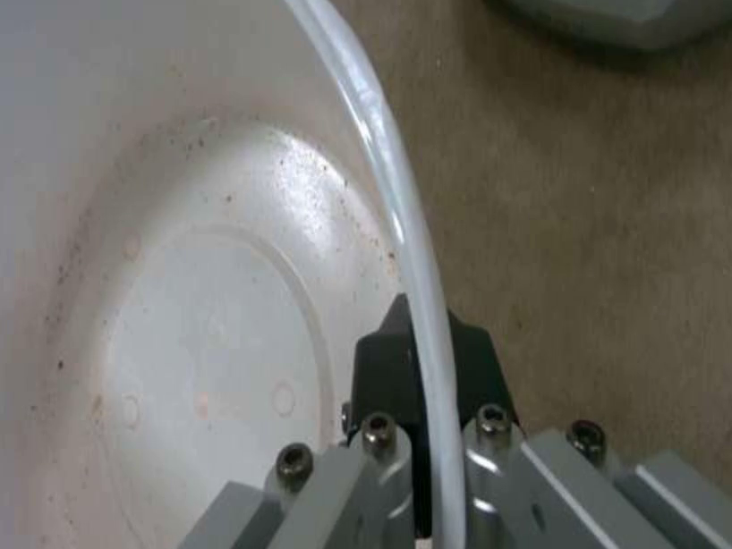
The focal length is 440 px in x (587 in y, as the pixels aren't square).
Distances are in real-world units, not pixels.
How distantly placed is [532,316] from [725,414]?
0.873 feet

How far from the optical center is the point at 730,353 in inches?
22.22

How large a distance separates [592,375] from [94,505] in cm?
64.7

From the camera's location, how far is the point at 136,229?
8.41 inches

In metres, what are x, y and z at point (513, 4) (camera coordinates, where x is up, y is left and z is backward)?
(0.315, -0.230, -0.675)

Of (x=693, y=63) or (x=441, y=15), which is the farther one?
(x=441, y=15)

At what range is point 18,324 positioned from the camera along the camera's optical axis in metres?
0.210

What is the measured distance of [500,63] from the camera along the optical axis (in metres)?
0.712

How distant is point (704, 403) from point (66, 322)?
2.366 ft

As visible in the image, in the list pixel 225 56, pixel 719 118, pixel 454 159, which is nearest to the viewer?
pixel 225 56

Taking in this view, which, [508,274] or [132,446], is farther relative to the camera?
[508,274]

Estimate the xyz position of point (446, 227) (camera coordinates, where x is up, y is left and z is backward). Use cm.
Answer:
(6.1, -14.3, -76.6)

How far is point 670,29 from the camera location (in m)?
0.525

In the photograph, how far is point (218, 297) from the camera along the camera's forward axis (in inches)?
7.91

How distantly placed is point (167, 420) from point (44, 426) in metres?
0.065

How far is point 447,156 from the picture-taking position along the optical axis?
759 millimetres

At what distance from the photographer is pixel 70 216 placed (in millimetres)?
212

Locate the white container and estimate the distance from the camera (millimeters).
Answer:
(129, 232), 214 millimeters
